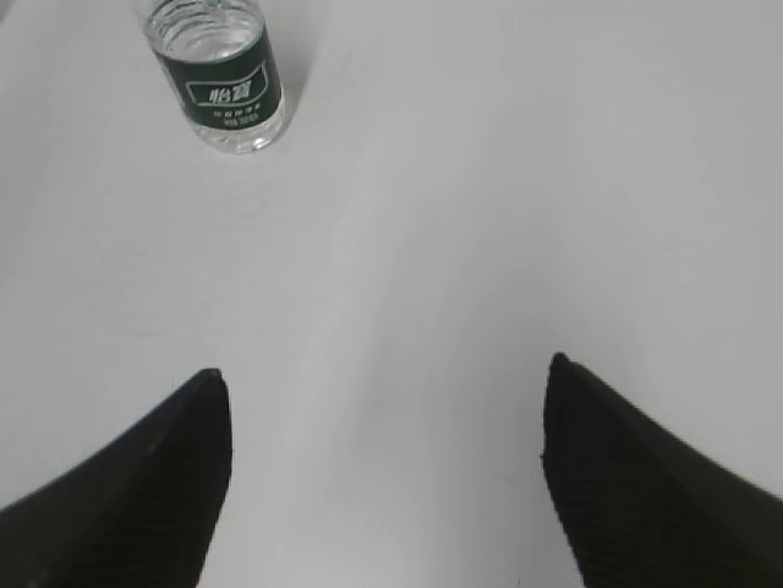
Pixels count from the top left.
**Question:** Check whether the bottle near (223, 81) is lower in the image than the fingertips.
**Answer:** no

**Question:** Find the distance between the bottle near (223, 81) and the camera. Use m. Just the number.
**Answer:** 0.314

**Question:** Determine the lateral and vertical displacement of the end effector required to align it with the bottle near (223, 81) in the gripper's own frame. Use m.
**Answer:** left 0.081, up 0.033

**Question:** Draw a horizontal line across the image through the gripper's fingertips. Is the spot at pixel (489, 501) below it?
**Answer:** yes

